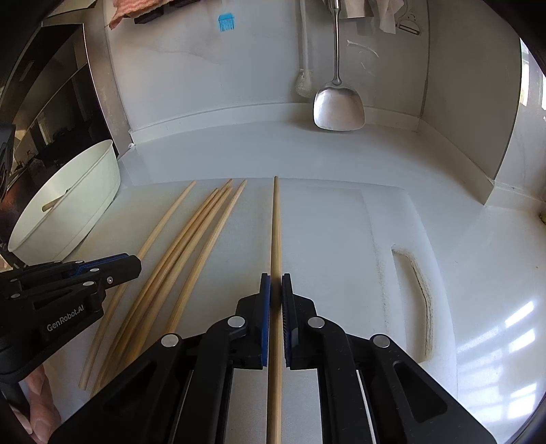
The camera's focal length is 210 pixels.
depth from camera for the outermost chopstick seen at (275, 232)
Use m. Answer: 0.157 m
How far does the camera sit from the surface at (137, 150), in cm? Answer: 40.4 cm
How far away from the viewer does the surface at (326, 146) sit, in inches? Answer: 11.7 in
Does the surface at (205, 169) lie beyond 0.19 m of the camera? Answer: yep
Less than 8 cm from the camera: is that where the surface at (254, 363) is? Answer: yep
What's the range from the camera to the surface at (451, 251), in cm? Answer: 15.3 cm
